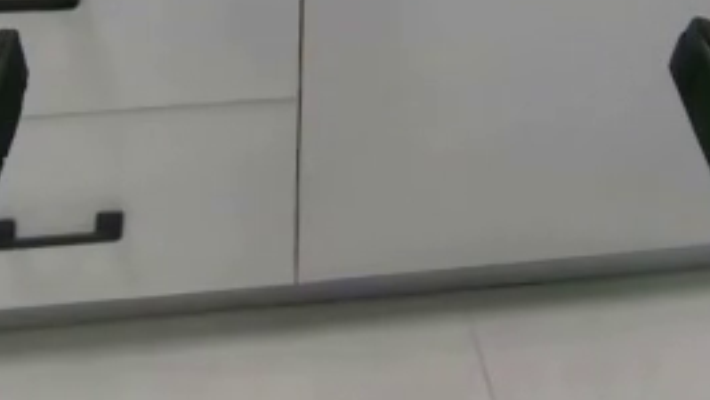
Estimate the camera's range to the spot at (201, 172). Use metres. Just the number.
0.642
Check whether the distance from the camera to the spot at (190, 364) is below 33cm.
no
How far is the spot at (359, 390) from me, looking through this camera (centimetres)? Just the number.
81.4
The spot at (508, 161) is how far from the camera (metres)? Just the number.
0.696
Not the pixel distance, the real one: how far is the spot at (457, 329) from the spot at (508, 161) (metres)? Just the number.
0.225
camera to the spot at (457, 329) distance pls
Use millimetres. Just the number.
859
